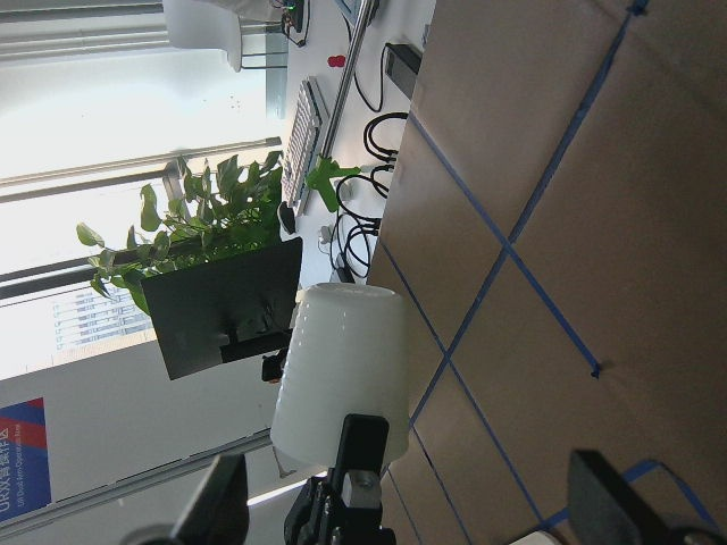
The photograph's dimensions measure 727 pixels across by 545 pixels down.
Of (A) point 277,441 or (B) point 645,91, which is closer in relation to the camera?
(A) point 277,441

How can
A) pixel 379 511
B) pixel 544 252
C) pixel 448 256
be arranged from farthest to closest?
pixel 448 256 → pixel 544 252 → pixel 379 511

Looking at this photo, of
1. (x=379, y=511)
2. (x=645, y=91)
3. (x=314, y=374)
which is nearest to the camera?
(x=379, y=511)

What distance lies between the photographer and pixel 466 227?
629mm

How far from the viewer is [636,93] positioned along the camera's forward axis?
0.38 metres

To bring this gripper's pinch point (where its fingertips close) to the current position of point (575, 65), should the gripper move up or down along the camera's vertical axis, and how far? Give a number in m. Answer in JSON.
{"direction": "up", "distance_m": 0.226}

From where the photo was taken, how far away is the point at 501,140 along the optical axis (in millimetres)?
533

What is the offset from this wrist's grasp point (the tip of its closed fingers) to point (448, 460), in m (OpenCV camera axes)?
(0.118, 0.239, 0.673)

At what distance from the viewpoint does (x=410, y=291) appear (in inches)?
31.87

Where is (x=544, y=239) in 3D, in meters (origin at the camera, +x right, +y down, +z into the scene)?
(0.172, -0.032, 0.509)

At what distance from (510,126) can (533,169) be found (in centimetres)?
5.0

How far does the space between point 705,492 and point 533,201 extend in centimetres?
28.1

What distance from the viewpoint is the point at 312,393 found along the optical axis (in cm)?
33.1

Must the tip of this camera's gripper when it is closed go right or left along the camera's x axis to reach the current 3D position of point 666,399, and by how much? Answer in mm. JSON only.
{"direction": "right", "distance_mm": 229}

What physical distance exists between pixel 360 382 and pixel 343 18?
84.0 centimetres

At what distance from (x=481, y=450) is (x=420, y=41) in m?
0.58

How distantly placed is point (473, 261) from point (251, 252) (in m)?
0.53

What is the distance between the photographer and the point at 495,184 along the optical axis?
0.56 metres

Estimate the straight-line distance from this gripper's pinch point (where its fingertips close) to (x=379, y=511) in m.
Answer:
0.12

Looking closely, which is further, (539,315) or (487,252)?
(487,252)

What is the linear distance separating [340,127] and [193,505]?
1.05m

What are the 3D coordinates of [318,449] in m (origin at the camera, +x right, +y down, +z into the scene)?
(-0.028, 0.106, 0.316)

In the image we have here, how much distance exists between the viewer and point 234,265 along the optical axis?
1.03 meters

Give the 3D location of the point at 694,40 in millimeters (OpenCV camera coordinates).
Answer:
(211, -149, 337)

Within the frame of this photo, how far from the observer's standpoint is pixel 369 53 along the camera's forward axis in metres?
0.91

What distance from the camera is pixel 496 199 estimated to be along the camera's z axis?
56.4 centimetres

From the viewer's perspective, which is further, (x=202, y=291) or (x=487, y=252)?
(x=202, y=291)
